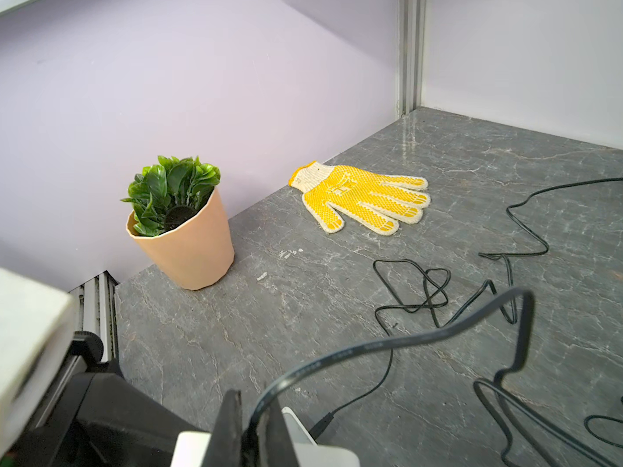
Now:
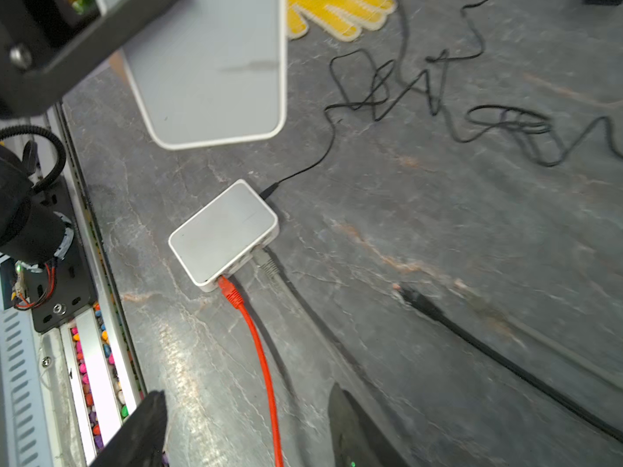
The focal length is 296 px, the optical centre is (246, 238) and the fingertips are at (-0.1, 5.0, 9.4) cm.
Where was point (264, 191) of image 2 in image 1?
[316, 424]
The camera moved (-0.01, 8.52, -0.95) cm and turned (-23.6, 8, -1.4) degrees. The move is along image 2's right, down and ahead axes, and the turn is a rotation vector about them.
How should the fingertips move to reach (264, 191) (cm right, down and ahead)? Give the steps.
Same point in image 1: (316, 424)
Lens distortion: small, but non-square pixels can throw off triangulation
Depth ≈ 32.2 cm
Right of the camera ≈ 1.9 cm
Down from the camera ≈ -4.8 cm
Offset = (right, down, depth) - fingertips = (1.9, -4.8, 32.2) - (-0.1, 5.0, 9.4) = (2.0, -9.8, 22.8) cm
Between the fingers? no
